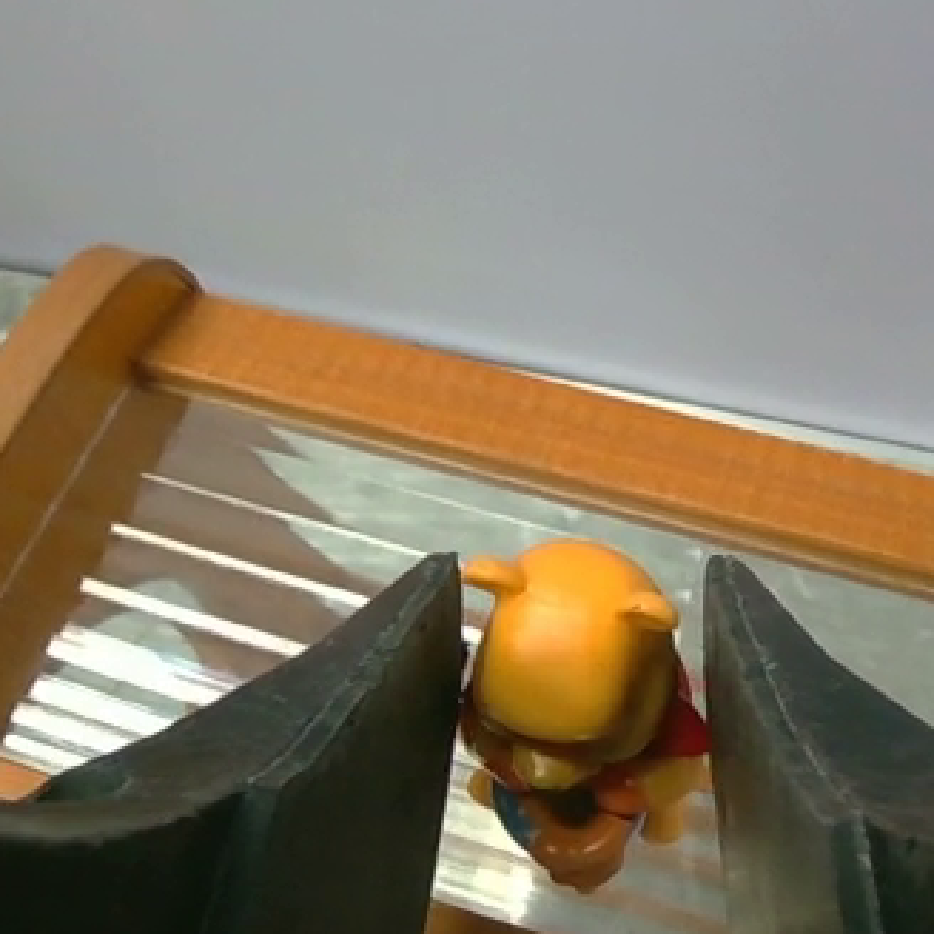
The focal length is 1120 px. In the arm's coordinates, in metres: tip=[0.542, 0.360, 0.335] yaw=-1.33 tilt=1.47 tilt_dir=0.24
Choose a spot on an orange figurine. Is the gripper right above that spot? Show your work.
Orange figurine: pixel (582, 724)
Spot straight below the gripper: (580, 585)
Error right in the picture ≈ 0.001 m
Error up in the picture ≈ -0.025 m
Picture right, in the arm's axes = (cos(yaw), sin(yaw)) = (cos(-1.33), sin(-1.33)) = (0.238, -0.971)
Picture up, in the arm's axes = (-sin(yaw), cos(yaw)) = (0.971, 0.238)
Move = error right * picture right + error up * picture up = 0.001 * (0.238, -0.971) + (-0.025) * (0.971, 0.238) = (-0.024, -0.007) m
Goal = tip + move = (0.542, 0.360) + (-0.024, -0.007) = (0.518, 0.353) m
Length of the move = sqrt((-0.024)^2 + (-0.007)^2) = 0.025 m
Lined up (within 0.02 m)? 0.025 >= 0.02, so no
